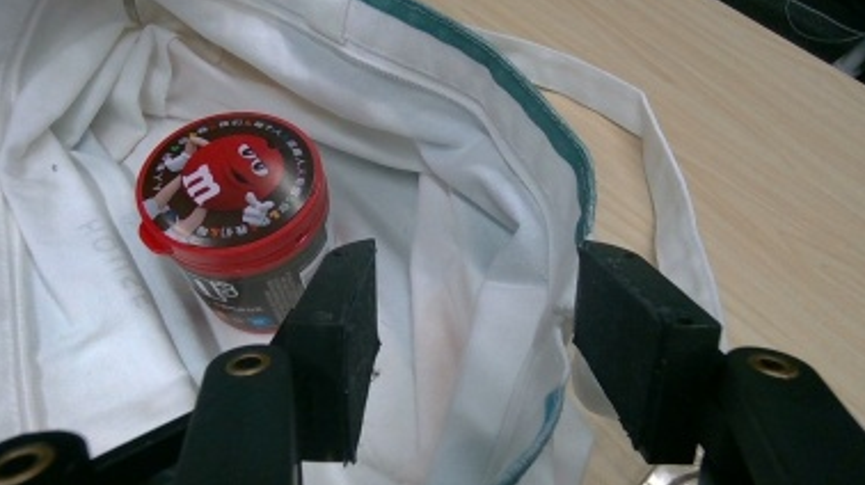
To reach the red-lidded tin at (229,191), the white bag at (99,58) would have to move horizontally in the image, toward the right.
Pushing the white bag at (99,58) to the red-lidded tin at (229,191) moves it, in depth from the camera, closer
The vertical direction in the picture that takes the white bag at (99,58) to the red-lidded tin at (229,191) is down.
